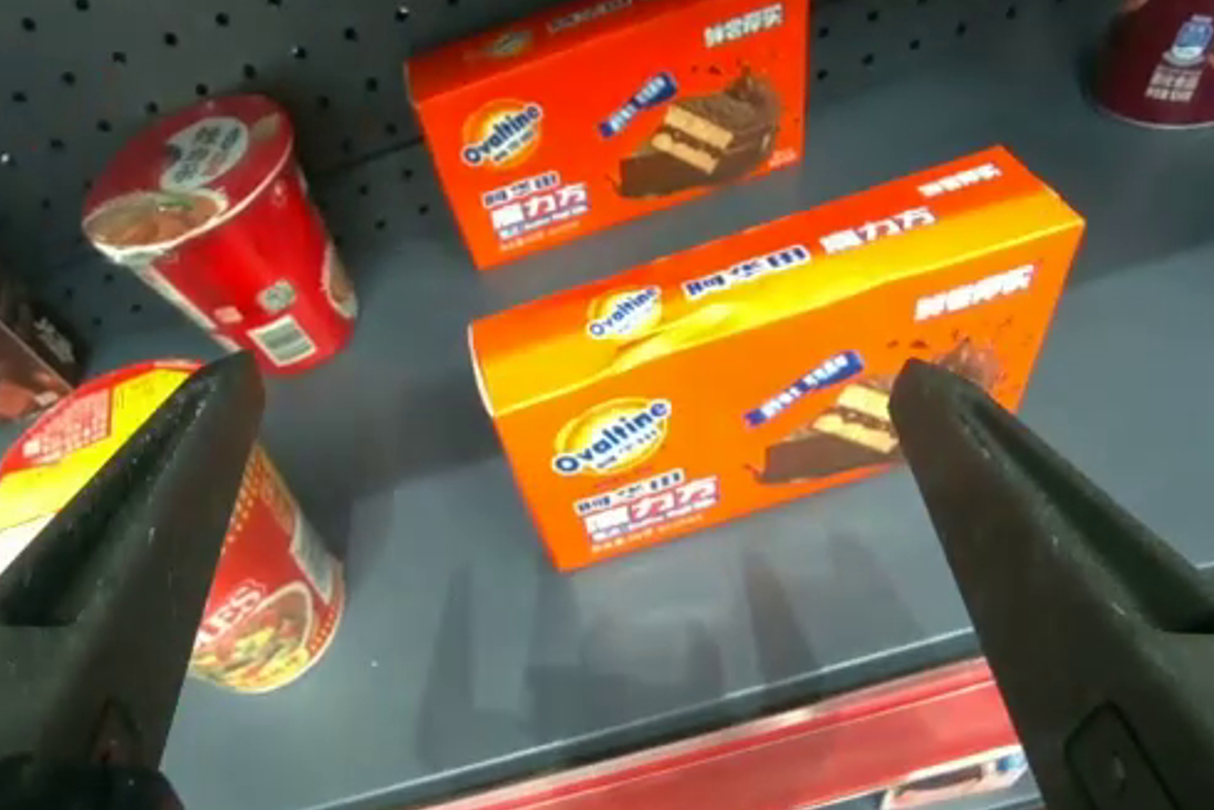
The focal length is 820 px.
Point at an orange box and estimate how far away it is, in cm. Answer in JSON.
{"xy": [687, 382], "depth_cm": 24.2}
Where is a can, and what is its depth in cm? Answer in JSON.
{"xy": [201, 216], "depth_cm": 32.2}
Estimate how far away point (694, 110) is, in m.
0.38
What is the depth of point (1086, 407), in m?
0.30
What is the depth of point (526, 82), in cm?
35.1
